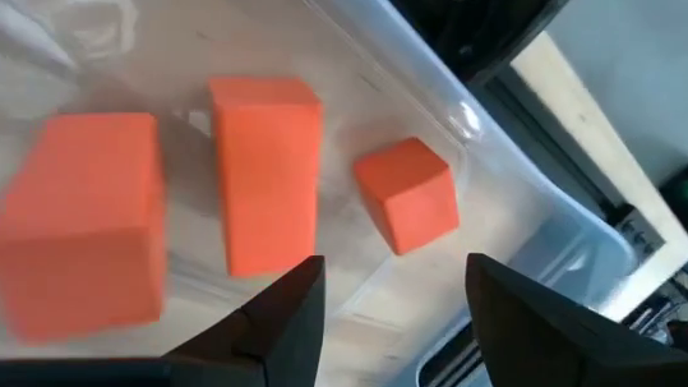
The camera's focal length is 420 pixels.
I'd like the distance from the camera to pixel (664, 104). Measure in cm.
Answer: Approximately 144.4 centimetres.
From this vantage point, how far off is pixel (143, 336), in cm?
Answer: Approximately 18.7 centimetres.
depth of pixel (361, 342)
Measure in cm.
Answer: Approximately 24.1 centimetres.
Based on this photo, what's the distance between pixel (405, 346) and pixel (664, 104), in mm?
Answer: Approximately 1690 millimetres.
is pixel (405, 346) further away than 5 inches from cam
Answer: Yes.
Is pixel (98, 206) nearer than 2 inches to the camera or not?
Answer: No.
